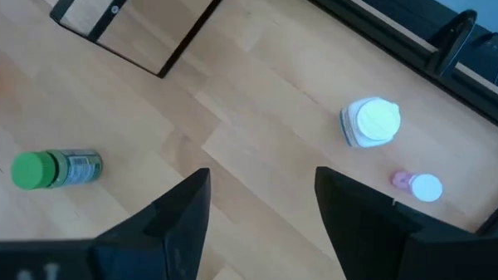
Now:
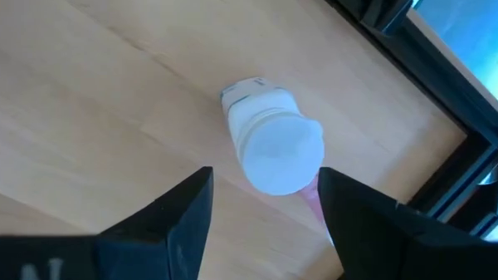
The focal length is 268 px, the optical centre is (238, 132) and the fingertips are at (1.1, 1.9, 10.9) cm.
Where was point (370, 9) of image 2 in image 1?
[430, 64]
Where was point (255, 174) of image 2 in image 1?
[363, 127]
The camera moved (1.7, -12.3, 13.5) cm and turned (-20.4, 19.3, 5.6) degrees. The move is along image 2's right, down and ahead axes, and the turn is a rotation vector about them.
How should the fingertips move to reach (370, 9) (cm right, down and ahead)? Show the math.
In image 1: (430, 64)
Lens distortion: small
Corrected for the turn = (430, 64) rotated by (20.4, -19.3, -5.6) degrees = (324, -46)
Parallax in y = -46 - 9 = -55 px
Pixels from centre = -46 - 132 = -178 px
Depth = (focal length × move down - pixels from centre × move ahead) / parallax = (268 × (-12.3) - (-178) × 13.5) / (-55) = (-3296.4 - (-2403)) / (-55) = -893.4 / (-55) = 16.2 cm
Right of the camera = (x - centre x) × depth / focal length = (370 - 238) × 16.2 / 268 = 8.0 cm
Down from the camera = (y - centre y) × depth / focal length = (9 - 132) × 16.2 / 268 = -7.4 cm
From the fingertips = (right, down, depth) - fingertips = (8.0, -7.4, 16.2) - (1.1, 1.9, 10.9) = (6.9, -9.3, 5.3) cm
If I closed now, would that point be between the fingertips? no
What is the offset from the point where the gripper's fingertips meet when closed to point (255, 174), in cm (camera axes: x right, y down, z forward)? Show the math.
In image 1: (363, 127)
Lens distortion: small
Corrected for the turn = (363, 127) rotated by (20.4, -19.3, -5.6) degrees = (264, 23)
Parallax in y = 23 - 174 = -151 px
Pixels from centre = 23 - 132 = -109 px
Depth = (focal length × move down - pixels from centre × move ahead) / parallax = (268 × (-12.3) - (-109) × 13.5) / (-151) = (-3296.4 - (-1471.5)) / (-151) = -1824.9 / (-151) = 12.1 cm
Right of the camera = (x - centre x) × depth / focal length = (255 - 238) × 12.1 / 268 = 0.8 cm
Down from the camera = (y - centre y) × depth / focal length = (174 - 132) × 12.1 / 268 = 1.9 cm
From the fingertips = (right, down, depth) - fingertips = (0.8, 1.9, 12.1) - (1.1, 1.9, 10.9) = (-0.3, 0.0, 1.2) cm
If I closed now, would that point be between the fingertips? maybe
